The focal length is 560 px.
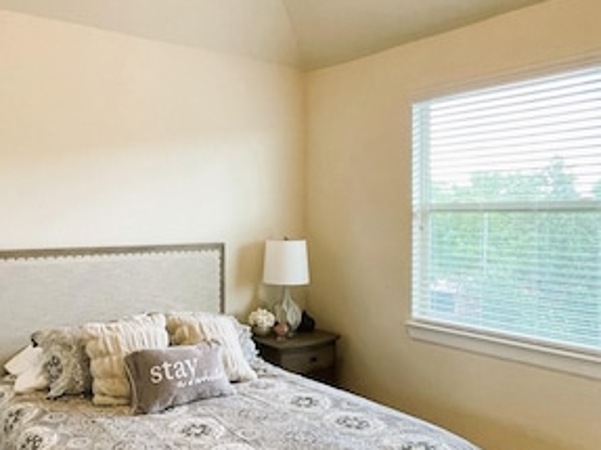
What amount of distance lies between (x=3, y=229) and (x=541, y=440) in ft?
9.62

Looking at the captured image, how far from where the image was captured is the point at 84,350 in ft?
8.27

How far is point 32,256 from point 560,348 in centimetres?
267

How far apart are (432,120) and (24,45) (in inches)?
91.5

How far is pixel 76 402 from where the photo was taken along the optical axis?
2.39m

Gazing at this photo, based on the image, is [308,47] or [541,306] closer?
[541,306]

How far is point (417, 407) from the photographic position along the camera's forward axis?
3489 millimetres

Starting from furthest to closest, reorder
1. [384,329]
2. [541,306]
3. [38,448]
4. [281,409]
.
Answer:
[384,329] → [541,306] → [281,409] → [38,448]

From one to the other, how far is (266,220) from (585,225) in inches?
75.0

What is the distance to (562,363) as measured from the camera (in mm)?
2929

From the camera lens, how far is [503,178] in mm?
3126

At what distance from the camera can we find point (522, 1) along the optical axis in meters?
2.98

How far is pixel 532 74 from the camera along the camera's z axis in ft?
9.75

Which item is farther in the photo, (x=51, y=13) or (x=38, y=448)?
(x=51, y=13)

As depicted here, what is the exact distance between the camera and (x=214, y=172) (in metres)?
3.65

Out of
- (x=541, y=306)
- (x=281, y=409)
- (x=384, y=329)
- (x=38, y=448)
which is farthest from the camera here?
(x=384, y=329)

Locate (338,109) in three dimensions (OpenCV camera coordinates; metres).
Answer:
(0.22, -0.79, 3.94)

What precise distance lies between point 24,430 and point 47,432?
0.43 feet

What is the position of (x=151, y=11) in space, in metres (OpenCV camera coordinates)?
(-0.88, -1.23, 3.17)

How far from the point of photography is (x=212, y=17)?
3415 millimetres

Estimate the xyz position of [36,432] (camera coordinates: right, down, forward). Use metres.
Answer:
(-1.04, 0.81, 2.07)

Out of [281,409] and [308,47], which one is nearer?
[281,409]

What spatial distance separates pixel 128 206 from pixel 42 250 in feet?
1.89
